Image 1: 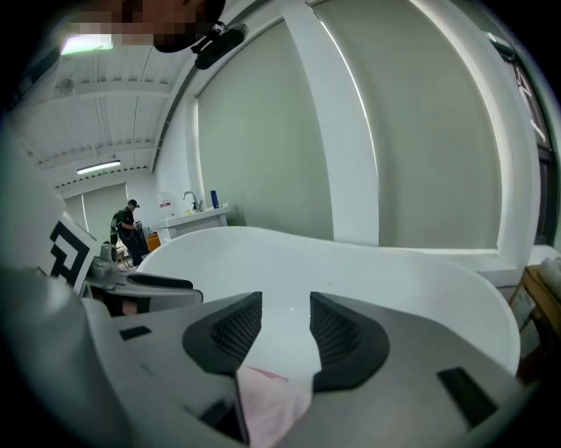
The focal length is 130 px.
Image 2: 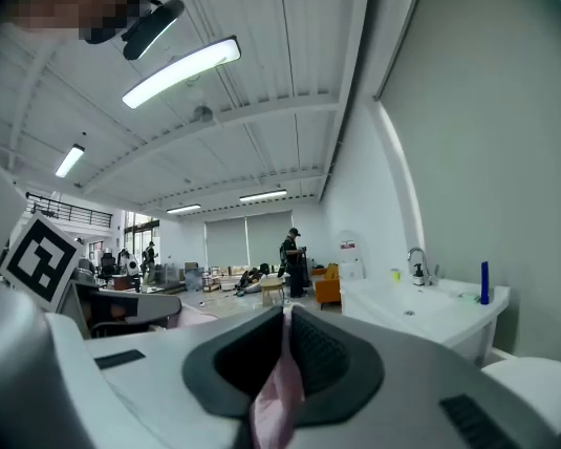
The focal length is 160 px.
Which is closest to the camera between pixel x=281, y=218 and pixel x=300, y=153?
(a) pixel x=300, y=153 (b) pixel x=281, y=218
(a) pixel x=300, y=153
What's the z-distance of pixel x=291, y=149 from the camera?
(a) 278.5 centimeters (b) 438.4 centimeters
(a) 278.5 centimeters
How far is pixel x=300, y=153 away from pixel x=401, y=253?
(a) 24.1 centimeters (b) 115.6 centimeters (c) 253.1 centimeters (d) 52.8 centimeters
(c) 253.1 centimeters
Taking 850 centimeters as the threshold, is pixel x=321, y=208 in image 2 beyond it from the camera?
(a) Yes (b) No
(b) No
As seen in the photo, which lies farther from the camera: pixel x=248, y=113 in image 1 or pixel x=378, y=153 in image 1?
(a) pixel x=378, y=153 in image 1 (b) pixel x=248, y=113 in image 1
(b) pixel x=248, y=113 in image 1
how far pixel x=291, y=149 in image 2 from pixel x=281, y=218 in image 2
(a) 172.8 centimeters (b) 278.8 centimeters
(b) 278.8 centimeters
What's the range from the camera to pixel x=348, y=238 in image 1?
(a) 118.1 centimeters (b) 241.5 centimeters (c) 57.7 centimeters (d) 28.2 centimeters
(c) 57.7 centimeters
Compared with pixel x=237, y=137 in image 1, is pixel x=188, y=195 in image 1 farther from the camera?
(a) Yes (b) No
(a) Yes
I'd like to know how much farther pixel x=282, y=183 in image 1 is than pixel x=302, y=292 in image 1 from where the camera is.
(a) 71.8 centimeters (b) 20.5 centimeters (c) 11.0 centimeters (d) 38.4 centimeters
(b) 20.5 centimeters
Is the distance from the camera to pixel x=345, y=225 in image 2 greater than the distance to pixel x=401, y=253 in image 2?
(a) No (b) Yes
(b) Yes
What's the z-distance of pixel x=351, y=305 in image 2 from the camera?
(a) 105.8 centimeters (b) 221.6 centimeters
(a) 105.8 centimeters
